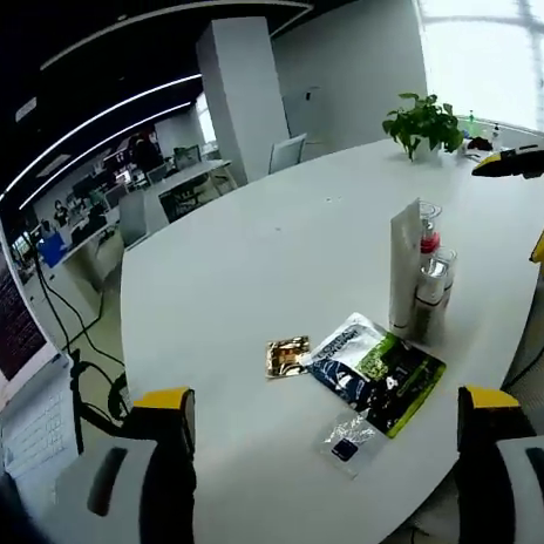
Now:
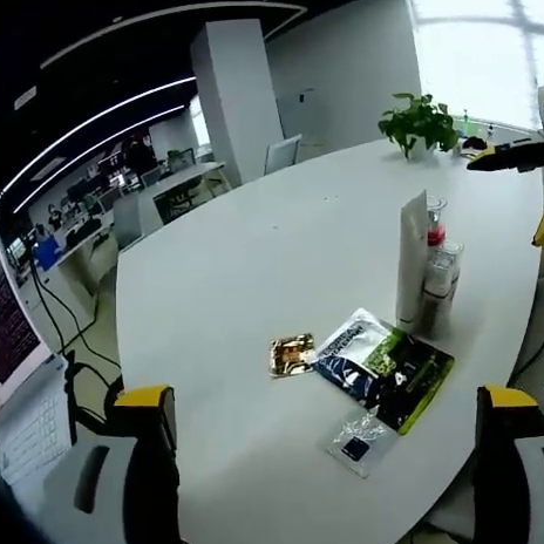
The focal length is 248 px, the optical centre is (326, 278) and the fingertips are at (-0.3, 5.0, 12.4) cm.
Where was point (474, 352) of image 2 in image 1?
[467, 358]
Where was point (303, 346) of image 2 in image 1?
[299, 349]
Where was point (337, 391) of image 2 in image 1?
[329, 393]
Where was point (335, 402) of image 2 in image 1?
[328, 404]
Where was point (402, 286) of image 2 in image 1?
[395, 294]
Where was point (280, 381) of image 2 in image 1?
[276, 382]
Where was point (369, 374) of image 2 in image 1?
[362, 378]
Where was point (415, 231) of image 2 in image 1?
[407, 240]
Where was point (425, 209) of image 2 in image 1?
[417, 217]
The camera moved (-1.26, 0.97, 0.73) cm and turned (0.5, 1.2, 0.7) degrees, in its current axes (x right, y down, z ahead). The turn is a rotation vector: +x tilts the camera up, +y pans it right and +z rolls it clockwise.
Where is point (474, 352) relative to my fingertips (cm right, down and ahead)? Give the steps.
Match in image 1: (467, 358)
Lens distortion: too large to triangulate
Depth ≈ 27.3 cm
Right of the camera ≈ 19.3 cm
Down from the camera ≈ 9.7 cm
From the fingertips = (right, down, depth) - fingertips = (19.3, 9.7, 27.3) - (-0.3, 5.0, 12.4) = (19.6, 4.7, 14.9) cm
Between the fingers? no
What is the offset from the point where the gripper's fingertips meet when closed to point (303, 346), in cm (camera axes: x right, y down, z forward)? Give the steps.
Match in image 1: (299, 349)
Lens distortion: small
Corrected for the turn = (299, 349) rotated by (-0.5, -1.2, -0.7) degrees = (295, 352)
Disparity in x = 295 - 303 = -8 px, too small to triangulate
Depth ≈ 33.2 cm
Right of the camera ≈ -3.3 cm
Down from the camera ≈ 9.4 cm
From the fingertips = (right, down, depth) - fingertips = (-3.3, 9.4, 33.2) - (-0.3, 5.0, 12.4) = (-3.0, 4.4, 20.8) cm
Between the fingers? no
